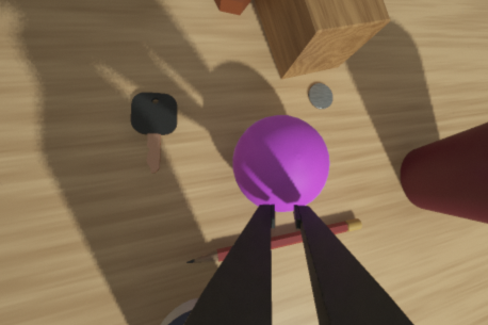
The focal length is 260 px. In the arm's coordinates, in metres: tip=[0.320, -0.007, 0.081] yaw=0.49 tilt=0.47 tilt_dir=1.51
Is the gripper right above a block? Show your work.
Block: at (318, 7)
Spot straight below the gripper: (278, 207)
Error right in the picture: about 0.012 m
Error up in the picture: about 0.106 m
Picture right, in the arm's axes = (cos(yaw), sin(yaw)) = (cos(0.49), sin(0.49)) = (0.882, 0.471)
Picture up, in the arm's axes = (-sin(yaw), cos(yaw)) = (-0.471, 0.882)
Move = error right * picture right + error up * picture up = 0.012 * (0.882, 0.471) + 0.106 * (-0.471, 0.882) = (-0.039, 0.099) m
New position = tip + move = (0.320, -0.007) + (-0.039, 0.099) = (0.281, 0.092) m
Distance to move = sqrt((-0.039)^2 + 0.099^2) = 0.106 m
Lined up (within 0.02 m)? 0.106 >= 0.02, so no
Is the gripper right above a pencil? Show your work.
Pencil: at (282, 240)
Spot straight below the gripper: (278, 207)
Error right in the picture: about 0.013 m
Error up in the picture: about -0.023 m
Picture right, in the arm's axes = (cos(yaw), sin(yaw)) = (cos(0.49), sin(0.49)) = (0.882, 0.471)
Picture up, in the arm's axes = (-sin(yaw), cos(yaw)) = (-0.471, 0.882)
Move = error right * picture right + error up * picture up = 0.013 * (0.882, 0.471) + (-0.023) * (-0.471, 0.882) = (0.022, -0.014) m
New position = tip + move = (0.320, -0.007) + (0.022, -0.014) = (0.342, -0.021) m
Distance to move = sqrt(0.022^2 + (-0.014)^2) = 0.026 m
Lined up (within 0.02 m)? 0.026 >= 0.02, so no
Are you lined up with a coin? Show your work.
Coin: at (320, 96)
Spot straight below the gripper: (278, 207)
Error right in the picture: about 0.043 m
Error up in the picture: about 0.083 m
Picture right, in the arm's axes = (cos(yaw), sin(yaw)) = (cos(0.49), sin(0.49)) = (0.882, 0.471)
Picture up, in the arm's axes = (-sin(yaw), cos(yaw)) = (-0.471, 0.882)
Move = error right * picture right + error up * picture up = 0.043 * (0.882, 0.471) + 0.083 * (-0.471, 0.882) = (-0.001, 0.093) m
New position = tip + move = (0.320, -0.007) + (-0.001, 0.093) = (0.319, 0.086) m
Distance to move = sqrt((-0.001)^2 + 0.093^2) = 0.093 m
Lined up (within 0.02 m)? 0.093 >= 0.02, so no
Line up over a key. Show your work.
Key: at (153, 122)
Spot straight below the gripper: (278, 207)
Error right in the picture: about -0.071 m
Error up in the picture: about 0.049 m
Picture right, in the arm's axes = (cos(yaw), sin(yaw)) = (cos(0.49), sin(0.49)) = (0.882, 0.471)
Picture up, in the arm's axes = (-sin(yaw), cos(yaw)) = (-0.471, 0.882)
Move = error right * picture right + error up * picture up = -0.071 * (0.882, 0.471) + 0.049 * (-0.471, 0.882) = (-0.086, 0.010) m
New position = tip + move = (0.320, -0.007) + (-0.086, 0.010) = (0.234, 0.003) m
Distance to move = sqrt((-0.086)^2 + 0.010^2) = 0.087 m
Lined up to begin with (within 0.02 m)? 0.087 >= 0.02, so no
